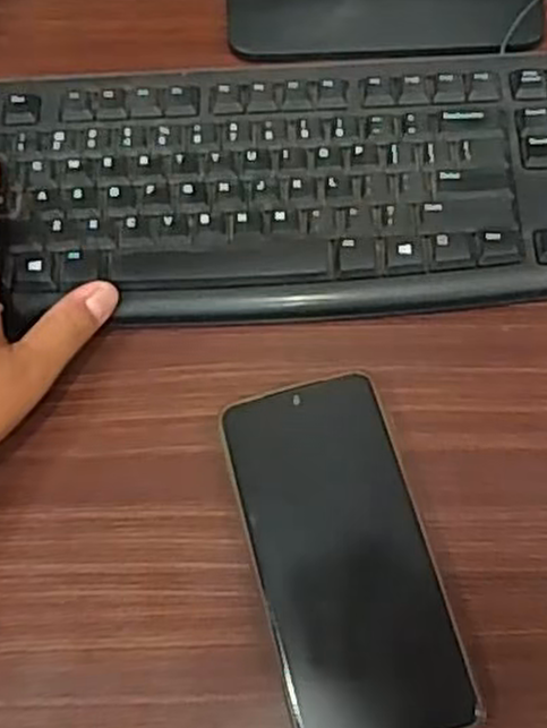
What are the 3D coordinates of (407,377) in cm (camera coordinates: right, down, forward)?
(6.6, 0.6, 41.7)

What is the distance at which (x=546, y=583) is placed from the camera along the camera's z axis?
37.2cm

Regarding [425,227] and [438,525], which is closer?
[438,525]

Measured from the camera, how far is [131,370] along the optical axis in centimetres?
43.5

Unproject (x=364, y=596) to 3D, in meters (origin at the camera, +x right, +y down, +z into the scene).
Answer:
(0.039, 0.099, 0.365)

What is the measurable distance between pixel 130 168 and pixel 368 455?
7.88 inches

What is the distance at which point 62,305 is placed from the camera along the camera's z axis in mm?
415

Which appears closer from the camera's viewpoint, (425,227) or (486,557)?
(486,557)

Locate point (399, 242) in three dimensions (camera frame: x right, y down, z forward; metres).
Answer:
(0.063, -0.061, 0.429)

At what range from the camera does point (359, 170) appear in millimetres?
448

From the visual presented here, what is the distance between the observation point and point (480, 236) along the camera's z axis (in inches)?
16.80

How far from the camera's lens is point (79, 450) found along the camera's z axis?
41.8cm

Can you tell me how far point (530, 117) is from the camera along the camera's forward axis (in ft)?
1.482

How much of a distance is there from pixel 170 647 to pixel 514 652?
0.148 metres

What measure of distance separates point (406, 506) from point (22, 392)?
0.181 m

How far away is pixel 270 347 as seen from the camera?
16.97 inches

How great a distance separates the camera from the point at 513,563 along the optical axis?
0.378 m

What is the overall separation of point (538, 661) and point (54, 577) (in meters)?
0.216

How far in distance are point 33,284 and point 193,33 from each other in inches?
7.82

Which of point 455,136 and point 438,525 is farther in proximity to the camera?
point 455,136

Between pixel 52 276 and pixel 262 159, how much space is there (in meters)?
0.124
